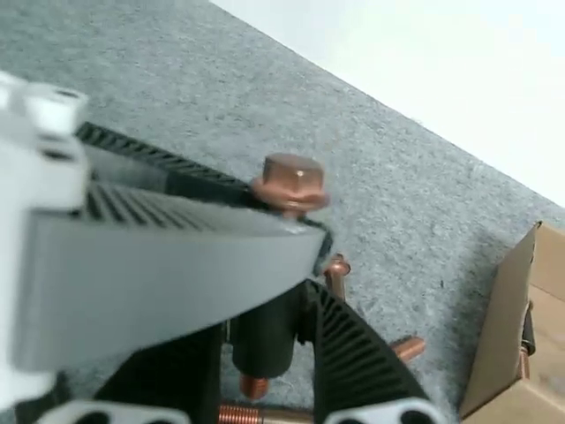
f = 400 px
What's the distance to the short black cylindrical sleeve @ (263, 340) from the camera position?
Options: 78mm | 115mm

115mm

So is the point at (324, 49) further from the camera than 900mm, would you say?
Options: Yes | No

No

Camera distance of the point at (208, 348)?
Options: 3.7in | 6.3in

3.7in

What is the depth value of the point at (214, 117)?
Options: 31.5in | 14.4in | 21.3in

14.4in

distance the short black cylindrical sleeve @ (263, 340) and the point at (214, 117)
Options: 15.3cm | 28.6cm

28.6cm

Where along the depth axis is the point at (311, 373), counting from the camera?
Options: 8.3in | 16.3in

8.3in

